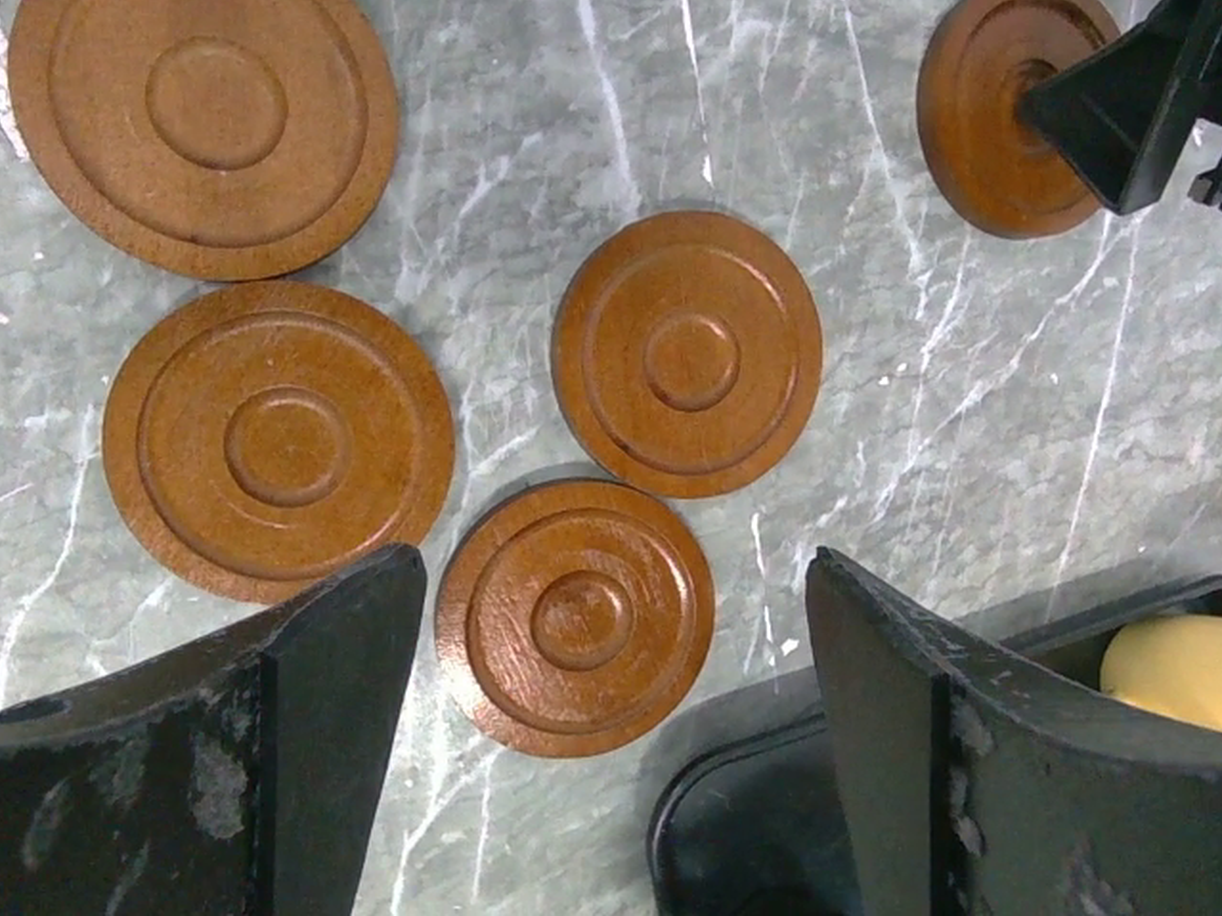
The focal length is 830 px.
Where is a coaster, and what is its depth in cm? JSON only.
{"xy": [278, 438], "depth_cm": 27.8}
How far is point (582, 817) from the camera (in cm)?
33.9
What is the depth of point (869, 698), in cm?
11.1
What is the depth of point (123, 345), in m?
0.266
